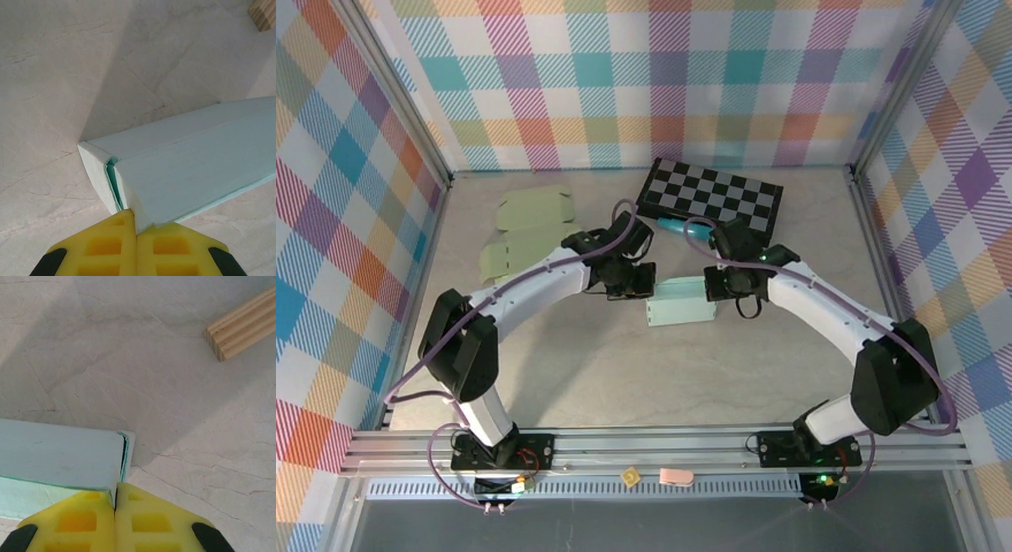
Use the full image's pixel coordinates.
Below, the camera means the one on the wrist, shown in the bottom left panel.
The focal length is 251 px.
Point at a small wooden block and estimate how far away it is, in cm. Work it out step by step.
Position in the image: (251, 321)
Endpoints: (240, 306), (260, 339)
Size in the image = √((260 − 240)² + (339 − 306)²) = 39 px
True size ≈ 2.8 cm
Distance = focal length × true size / size in the image = 251 × 2.8 / 39 = 18.0 cm
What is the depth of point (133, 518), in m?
0.070
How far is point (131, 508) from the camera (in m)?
0.072
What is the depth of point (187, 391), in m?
0.200
